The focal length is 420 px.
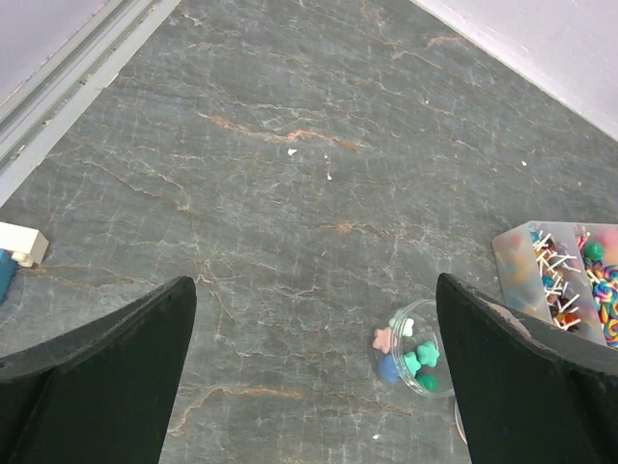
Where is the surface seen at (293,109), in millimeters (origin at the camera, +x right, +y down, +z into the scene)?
(-17, -134, 459)

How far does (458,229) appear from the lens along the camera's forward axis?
0.478 metres

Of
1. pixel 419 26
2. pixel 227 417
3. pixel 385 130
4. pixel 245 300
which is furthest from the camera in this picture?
pixel 419 26

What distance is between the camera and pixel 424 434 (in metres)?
0.388

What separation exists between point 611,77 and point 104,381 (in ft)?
2.430

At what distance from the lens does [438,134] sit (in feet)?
1.691

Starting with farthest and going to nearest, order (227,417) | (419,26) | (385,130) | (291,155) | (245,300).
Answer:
(419,26) > (385,130) > (291,155) > (245,300) > (227,417)

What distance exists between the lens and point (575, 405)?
67 mm

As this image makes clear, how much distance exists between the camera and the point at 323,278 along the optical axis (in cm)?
40.6

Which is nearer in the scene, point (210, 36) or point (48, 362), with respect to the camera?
point (48, 362)

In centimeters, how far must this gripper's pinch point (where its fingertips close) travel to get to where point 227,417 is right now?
24.3

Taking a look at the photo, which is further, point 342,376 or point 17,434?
point 342,376

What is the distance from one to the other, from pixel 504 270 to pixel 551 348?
0.423m

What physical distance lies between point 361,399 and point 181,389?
0.160 meters

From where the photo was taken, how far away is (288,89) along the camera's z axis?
1.529 ft

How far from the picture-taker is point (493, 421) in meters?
0.100

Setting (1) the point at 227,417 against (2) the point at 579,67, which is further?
(2) the point at 579,67

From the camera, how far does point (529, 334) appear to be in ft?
0.292

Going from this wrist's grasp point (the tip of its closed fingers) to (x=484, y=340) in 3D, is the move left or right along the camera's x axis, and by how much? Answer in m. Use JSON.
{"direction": "right", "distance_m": 0.043}

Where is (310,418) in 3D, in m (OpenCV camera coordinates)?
(0.001, 0.162, 0.361)

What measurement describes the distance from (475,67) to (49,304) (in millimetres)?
581

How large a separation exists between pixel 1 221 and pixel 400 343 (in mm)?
348

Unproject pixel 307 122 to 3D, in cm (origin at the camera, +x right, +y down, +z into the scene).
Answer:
(-0.1, -12.1, 46.0)

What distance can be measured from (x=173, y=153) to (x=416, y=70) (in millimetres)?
334

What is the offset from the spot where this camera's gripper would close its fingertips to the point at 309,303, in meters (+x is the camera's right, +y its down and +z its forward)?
(-0.001, 0.048, 0.245)

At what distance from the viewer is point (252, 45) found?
0.470 meters

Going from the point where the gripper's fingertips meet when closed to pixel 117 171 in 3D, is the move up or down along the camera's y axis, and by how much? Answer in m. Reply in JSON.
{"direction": "up", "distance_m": 0.073}
